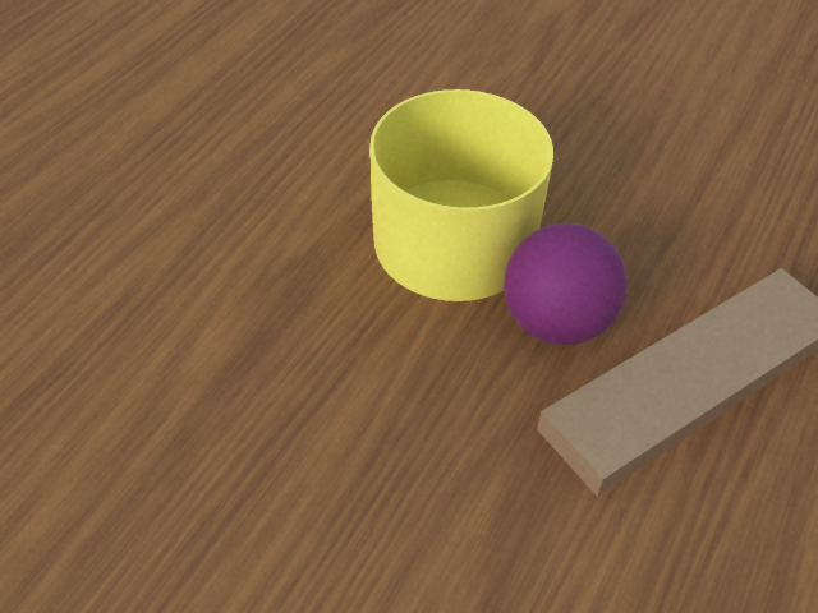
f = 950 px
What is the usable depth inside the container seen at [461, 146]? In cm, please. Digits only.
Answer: 4.1
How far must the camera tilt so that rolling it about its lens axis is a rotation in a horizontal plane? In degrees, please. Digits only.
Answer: 40
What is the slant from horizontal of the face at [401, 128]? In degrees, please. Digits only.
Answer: 90
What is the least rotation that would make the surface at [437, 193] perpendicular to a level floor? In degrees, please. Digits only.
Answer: 90
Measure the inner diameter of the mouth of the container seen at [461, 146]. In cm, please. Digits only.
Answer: 5.9
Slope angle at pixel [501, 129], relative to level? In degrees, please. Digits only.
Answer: 89
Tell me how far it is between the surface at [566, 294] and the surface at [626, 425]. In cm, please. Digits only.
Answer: 4.4
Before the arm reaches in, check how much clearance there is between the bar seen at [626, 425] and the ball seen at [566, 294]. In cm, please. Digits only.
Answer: 1.2
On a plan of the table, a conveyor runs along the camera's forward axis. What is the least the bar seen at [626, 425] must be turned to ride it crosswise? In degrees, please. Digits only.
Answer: 34
